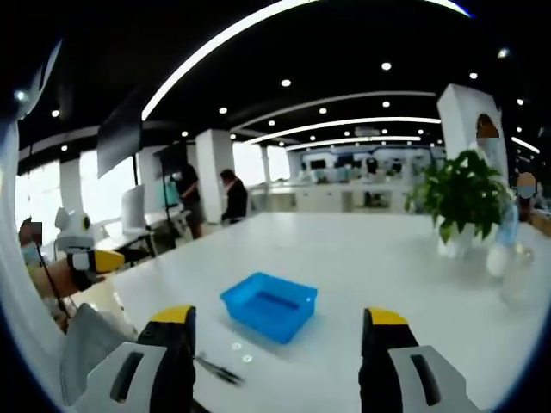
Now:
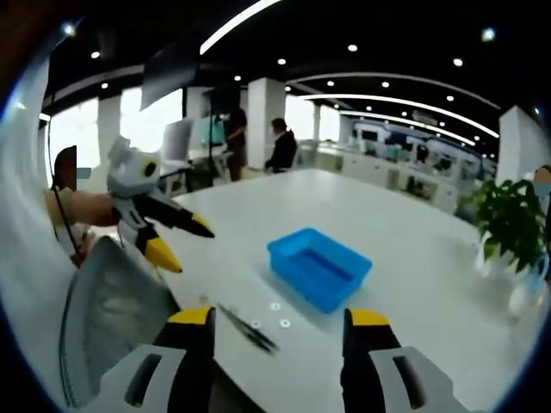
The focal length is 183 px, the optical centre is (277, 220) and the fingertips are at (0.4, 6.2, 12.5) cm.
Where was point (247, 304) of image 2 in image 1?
[212, 348]
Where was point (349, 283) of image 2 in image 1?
[299, 313]
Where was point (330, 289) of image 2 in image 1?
[283, 322]
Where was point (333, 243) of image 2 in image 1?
[280, 282]
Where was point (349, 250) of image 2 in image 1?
[295, 284]
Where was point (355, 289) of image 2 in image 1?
[308, 316]
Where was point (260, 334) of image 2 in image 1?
[226, 371]
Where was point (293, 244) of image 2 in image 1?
[244, 290]
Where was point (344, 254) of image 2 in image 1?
[291, 288]
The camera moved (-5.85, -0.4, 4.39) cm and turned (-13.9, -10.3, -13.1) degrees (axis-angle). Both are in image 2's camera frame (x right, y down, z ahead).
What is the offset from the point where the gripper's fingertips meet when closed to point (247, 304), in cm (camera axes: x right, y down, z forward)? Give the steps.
Same point in image 1: (212, 348)
Lens distortion: too large to triangulate
Depth by eye ≈ 27.9 cm
Right of the camera ≈ -5.0 cm
Down from the camera ≈ 13.9 cm
Offset = (right, down, depth) - fingertips = (-5.0, 13.9, 27.9) - (0.4, 6.2, 12.5) = (-5.4, 7.7, 15.4) cm
Between the fingers? no
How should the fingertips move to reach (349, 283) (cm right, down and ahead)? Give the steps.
Same point in image 1: (299, 313)
Lens distortion: too large to triangulate
Depth by eye ≈ 25.6 cm
Right of the camera ≈ 11.2 cm
Down from the camera ≈ 9.7 cm
Offset = (right, down, depth) - fingertips = (11.2, 9.7, 25.6) - (0.4, 6.2, 12.5) = (10.8, 3.5, 13.1) cm
Between the fingers? no
